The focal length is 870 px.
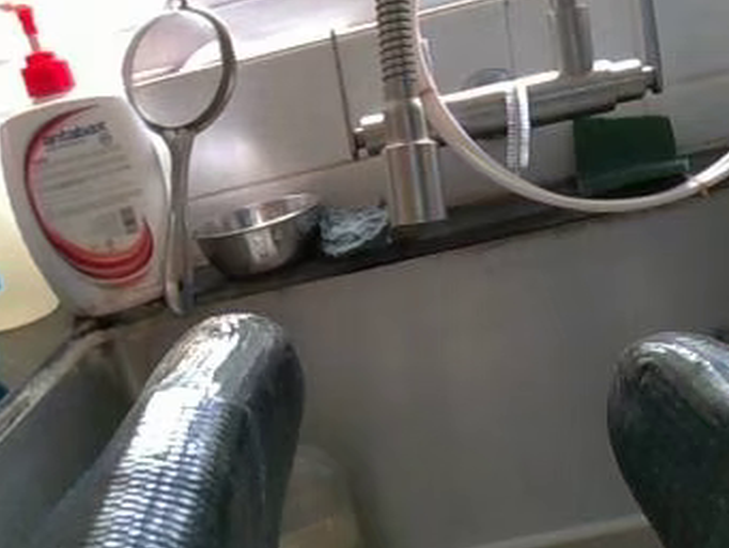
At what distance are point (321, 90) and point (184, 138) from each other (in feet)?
0.30

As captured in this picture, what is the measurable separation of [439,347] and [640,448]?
17.65 inches

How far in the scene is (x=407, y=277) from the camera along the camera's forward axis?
0.53 meters

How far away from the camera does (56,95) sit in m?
0.53

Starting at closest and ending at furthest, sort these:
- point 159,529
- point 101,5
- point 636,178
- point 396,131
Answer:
point 159,529
point 396,131
point 636,178
point 101,5

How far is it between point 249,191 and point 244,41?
0.11 meters

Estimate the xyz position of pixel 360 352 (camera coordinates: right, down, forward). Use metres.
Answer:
(-0.002, 0.049, 0.546)

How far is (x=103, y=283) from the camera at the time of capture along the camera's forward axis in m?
0.54

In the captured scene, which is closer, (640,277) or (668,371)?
(668,371)

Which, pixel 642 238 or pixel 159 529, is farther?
pixel 642 238

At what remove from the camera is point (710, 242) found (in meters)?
0.51

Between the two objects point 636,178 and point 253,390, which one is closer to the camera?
point 253,390

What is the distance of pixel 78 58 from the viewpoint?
0.55 meters

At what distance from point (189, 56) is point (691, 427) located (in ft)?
1.70

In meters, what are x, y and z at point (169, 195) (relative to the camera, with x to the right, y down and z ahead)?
(-0.123, -0.050, 0.548)

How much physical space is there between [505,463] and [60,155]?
34.1 centimetres

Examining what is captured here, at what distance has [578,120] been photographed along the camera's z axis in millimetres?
547

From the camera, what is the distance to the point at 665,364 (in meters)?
0.09

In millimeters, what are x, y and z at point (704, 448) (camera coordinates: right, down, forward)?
(32, 16, 77)

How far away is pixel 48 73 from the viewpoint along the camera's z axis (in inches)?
20.64

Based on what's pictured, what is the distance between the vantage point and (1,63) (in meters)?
0.55

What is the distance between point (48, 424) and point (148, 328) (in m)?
0.11

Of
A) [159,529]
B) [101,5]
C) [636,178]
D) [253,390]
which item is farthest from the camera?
[101,5]
